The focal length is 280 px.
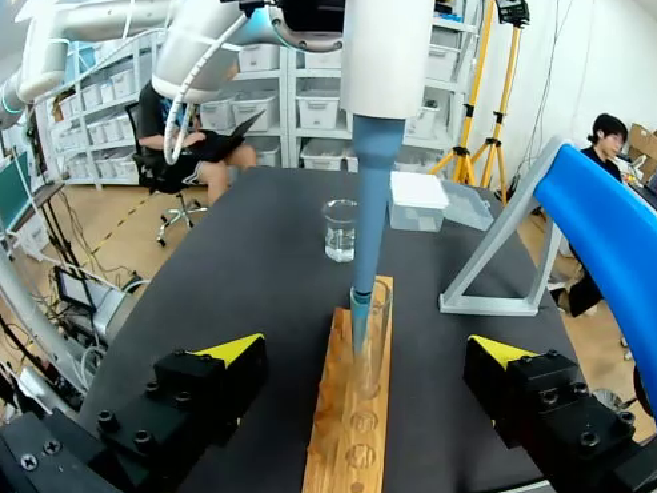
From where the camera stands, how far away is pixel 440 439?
0.230m

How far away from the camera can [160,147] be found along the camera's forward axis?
128.6 centimetres

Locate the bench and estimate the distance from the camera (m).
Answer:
(228, 276), 0.434 m

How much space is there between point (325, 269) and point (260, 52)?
1.726 metres

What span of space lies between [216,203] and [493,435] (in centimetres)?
66.9

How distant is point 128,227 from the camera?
1879 millimetres

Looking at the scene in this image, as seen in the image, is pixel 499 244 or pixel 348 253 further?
pixel 348 253

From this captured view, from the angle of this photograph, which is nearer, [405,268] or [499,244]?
[499,244]

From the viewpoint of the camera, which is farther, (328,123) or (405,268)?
(328,123)

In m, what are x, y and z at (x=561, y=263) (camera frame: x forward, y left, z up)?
(1.436, -1.580, -0.127)

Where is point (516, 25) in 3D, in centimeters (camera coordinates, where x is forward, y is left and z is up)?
(106.5, -113.2, 142.9)

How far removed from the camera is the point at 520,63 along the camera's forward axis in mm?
1502

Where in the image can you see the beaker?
(339,229)

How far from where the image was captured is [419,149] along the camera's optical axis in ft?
6.480

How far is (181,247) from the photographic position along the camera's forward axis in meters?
0.491

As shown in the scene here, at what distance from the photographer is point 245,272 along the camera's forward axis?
44.1cm

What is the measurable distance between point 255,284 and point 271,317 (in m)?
0.071

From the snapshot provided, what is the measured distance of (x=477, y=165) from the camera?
6.780ft

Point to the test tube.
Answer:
[375, 356]

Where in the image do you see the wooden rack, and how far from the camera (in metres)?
(352, 443), 0.173 metres

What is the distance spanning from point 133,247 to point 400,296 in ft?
6.554
